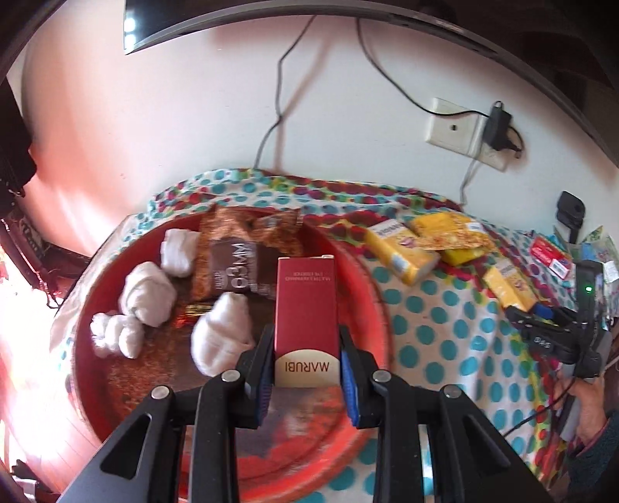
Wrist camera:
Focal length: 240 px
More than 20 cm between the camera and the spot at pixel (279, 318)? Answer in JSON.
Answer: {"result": false}
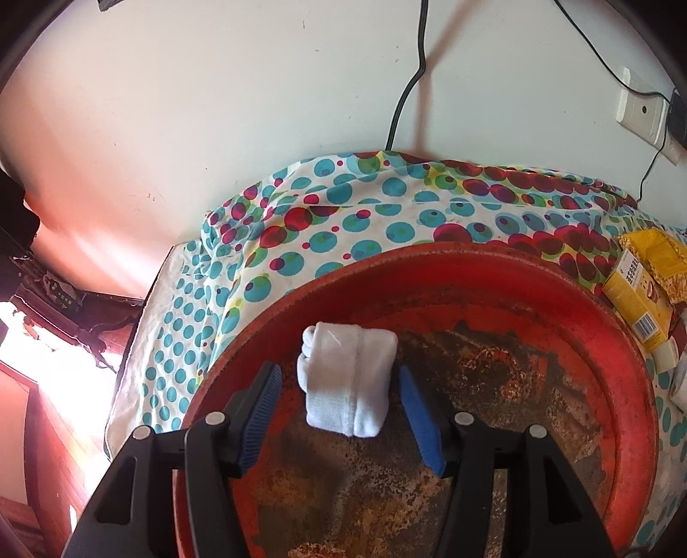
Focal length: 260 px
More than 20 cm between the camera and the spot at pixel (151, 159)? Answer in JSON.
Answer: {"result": true}
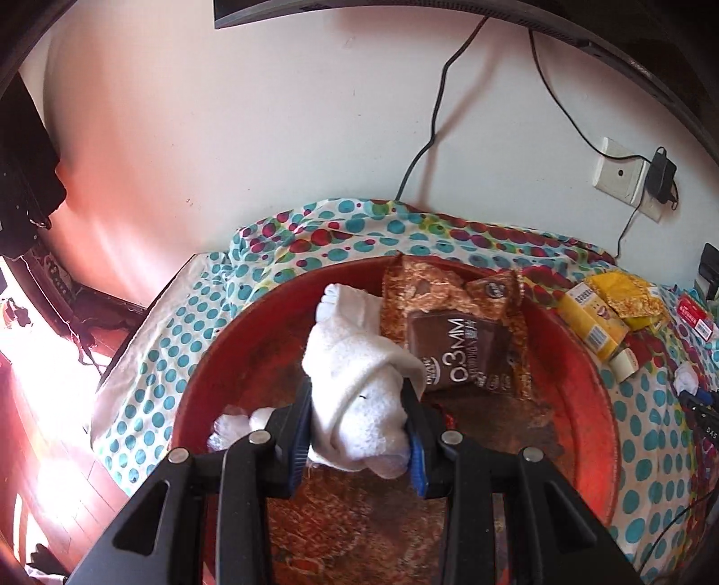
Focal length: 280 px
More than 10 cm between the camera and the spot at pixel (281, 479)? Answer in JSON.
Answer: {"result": false}
